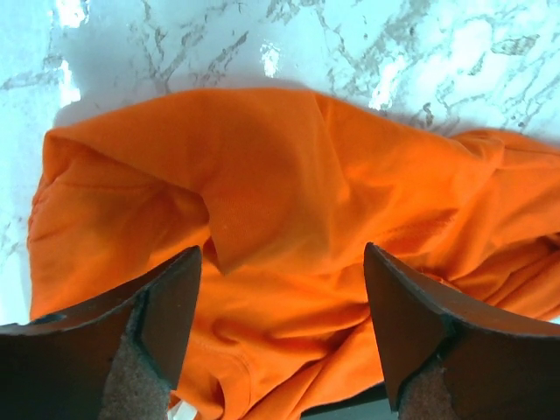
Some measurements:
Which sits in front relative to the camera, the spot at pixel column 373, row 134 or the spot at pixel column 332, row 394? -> spot at pixel column 373, row 134
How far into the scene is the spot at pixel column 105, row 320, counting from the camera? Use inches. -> 2.8
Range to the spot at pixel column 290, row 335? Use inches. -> 8.8
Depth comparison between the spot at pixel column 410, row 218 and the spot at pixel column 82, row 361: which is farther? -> spot at pixel column 410, row 218
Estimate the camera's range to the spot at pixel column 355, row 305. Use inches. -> 9.0
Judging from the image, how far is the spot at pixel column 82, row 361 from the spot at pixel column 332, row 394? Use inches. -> 9.5
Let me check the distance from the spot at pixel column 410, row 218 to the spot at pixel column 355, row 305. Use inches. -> 2.9
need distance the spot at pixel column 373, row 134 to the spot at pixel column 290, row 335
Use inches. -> 5.5
